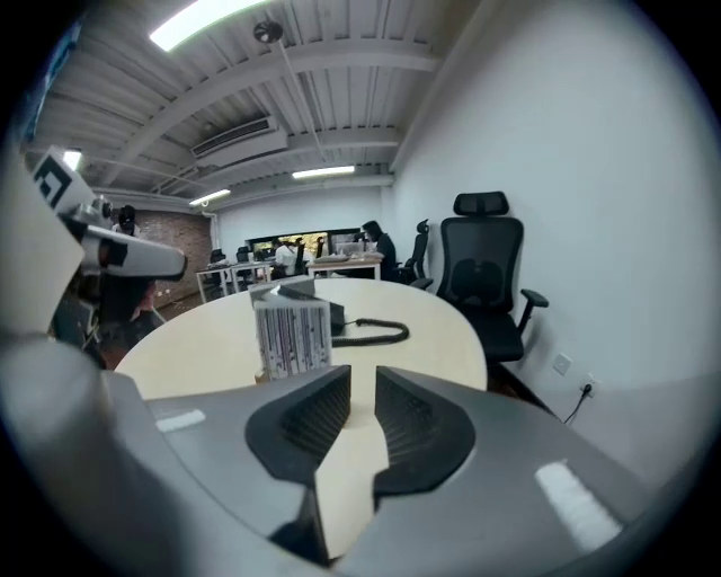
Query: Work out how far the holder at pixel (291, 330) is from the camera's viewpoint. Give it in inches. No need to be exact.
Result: 6 inches
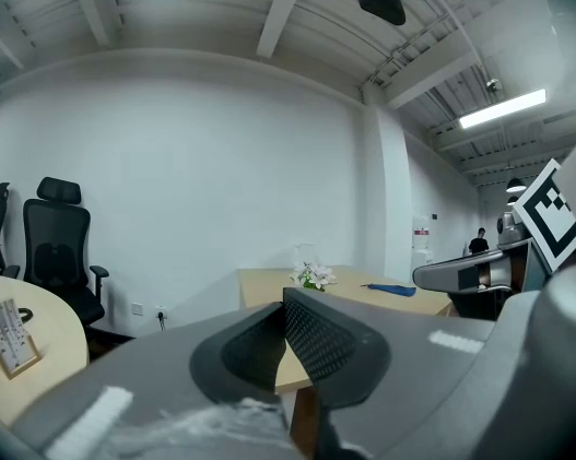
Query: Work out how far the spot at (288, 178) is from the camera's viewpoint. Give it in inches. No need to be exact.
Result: 51 inches
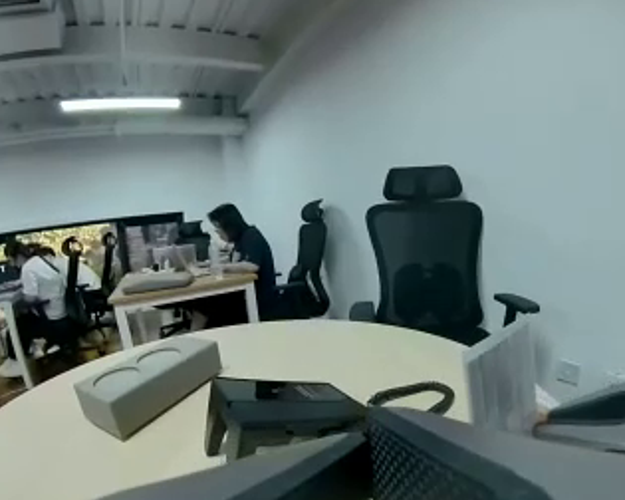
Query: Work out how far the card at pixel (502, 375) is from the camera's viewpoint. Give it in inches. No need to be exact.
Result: 6 inches
